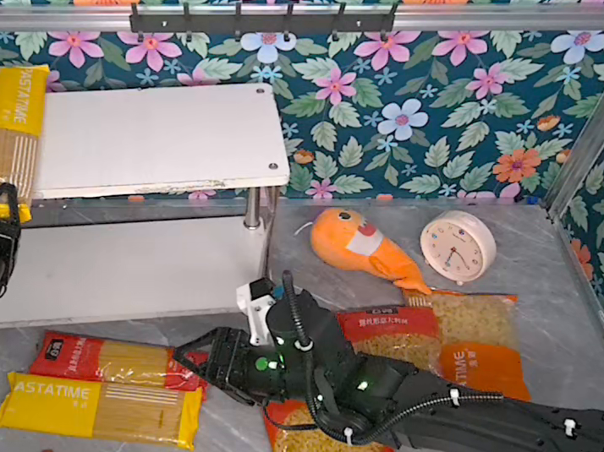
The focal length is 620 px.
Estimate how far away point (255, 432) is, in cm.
93.3
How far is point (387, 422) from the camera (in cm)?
58.7
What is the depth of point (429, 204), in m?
1.256
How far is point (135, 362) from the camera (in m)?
0.984
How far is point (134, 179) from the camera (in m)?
0.784
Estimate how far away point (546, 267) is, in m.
1.130
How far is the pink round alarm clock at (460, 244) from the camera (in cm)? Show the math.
Endpoints: (433, 218), (486, 270)
Real size ≈ 12.4 cm
Apparent size = √((486 − 433)² + (270 − 218)²) = 74 px
Depth = focal length × real size ÷ apparent size = 620 × 12.4 ÷ 74 = 103.9 cm
